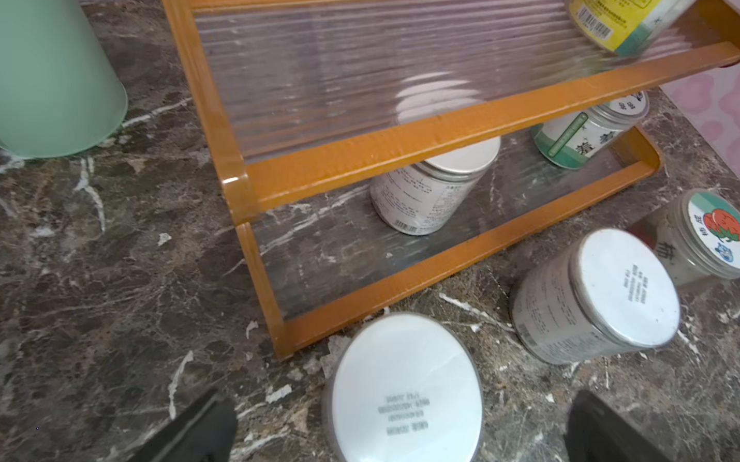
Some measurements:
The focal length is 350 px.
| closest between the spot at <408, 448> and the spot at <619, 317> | the spot at <408, 448> |
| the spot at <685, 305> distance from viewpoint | 36.7 centimetres |
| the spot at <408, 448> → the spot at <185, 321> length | 19.2 centimetres |
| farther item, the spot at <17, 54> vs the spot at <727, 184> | the spot at <727, 184> |
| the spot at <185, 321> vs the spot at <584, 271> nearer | the spot at <584, 271> |
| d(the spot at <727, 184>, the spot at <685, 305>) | 24.5 centimetres |
